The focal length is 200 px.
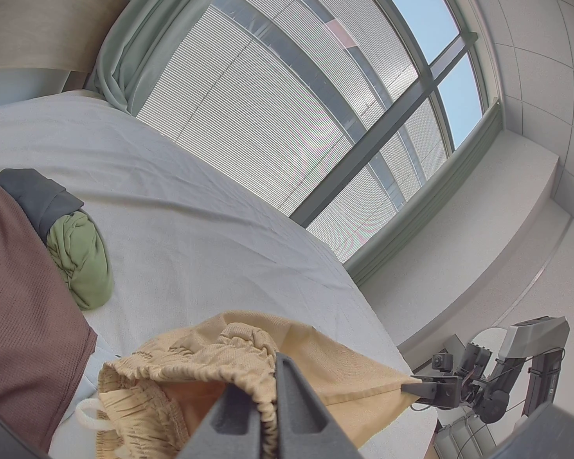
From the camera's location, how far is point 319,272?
0.961m

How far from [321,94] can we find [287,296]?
122.9 cm

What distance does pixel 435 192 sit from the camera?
1764mm

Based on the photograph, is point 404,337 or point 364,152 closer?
point 364,152

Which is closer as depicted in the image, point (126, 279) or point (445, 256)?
point (126, 279)

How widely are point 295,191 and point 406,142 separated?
1.032 meters

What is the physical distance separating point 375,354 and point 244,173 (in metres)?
1.212

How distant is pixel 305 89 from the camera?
43.74 inches

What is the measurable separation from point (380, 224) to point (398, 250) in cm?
39.1

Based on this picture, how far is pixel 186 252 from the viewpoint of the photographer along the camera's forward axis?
378 millimetres

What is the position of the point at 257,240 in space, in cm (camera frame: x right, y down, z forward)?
(-10.1, 3.9, 69.7)

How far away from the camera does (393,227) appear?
5.959 feet

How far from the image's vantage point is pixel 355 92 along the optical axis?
48.49 inches

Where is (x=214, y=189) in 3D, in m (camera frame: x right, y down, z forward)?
(-0.289, -0.164, 0.784)

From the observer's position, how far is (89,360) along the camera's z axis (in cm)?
11.8

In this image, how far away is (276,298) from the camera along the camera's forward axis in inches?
19.71

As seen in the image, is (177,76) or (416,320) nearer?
(177,76)

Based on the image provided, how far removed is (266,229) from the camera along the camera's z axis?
87.0 cm

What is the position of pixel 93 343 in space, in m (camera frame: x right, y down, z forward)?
(-0.199, 0.115, 0.131)

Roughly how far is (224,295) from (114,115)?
89.1 cm

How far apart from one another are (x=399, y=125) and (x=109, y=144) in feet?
5.673

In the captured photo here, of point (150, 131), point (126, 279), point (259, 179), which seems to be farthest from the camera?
point (259, 179)

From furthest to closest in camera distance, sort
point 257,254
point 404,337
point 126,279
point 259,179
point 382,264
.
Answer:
point 382,264 > point 404,337 > point 259,179 > point 257,254 > point 126,279
